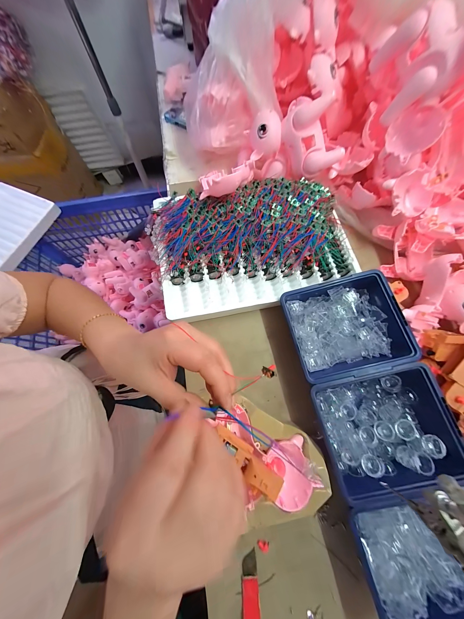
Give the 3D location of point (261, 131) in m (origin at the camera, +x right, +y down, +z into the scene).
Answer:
(0.054, -0.324, 0.363)

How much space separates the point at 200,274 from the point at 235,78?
35.1cm

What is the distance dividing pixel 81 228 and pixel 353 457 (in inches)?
47.40

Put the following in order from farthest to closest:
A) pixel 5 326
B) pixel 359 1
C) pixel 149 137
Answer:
pixel 149 137, pixel 359 1, pixel 5 326

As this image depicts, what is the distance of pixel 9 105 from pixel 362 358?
1.372m

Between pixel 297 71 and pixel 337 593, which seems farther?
pixel 297 71

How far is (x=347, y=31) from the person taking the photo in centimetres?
35.5

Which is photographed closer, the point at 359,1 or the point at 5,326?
the point at 5,326

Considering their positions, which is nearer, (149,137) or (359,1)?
(359,1)

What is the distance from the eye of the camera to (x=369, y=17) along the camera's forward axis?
1.072 feet

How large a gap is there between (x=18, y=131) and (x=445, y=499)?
4.672ft

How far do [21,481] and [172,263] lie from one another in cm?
28.9

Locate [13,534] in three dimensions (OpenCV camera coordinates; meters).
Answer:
(-0.159, 0.164, 0.145)

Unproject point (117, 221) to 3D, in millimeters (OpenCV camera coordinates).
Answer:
(-522, -402, 908)

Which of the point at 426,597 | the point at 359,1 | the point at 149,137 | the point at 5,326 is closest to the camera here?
the point at 5,326

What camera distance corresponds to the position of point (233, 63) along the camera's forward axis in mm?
337

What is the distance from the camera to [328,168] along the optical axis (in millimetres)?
376

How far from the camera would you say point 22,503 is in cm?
15.7

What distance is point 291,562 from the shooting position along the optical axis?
0.269 metres

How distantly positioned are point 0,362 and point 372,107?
1.972 feet

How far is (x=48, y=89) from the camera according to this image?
0.924 meters

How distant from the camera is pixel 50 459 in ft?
0.569

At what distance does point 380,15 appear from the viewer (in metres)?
0.323
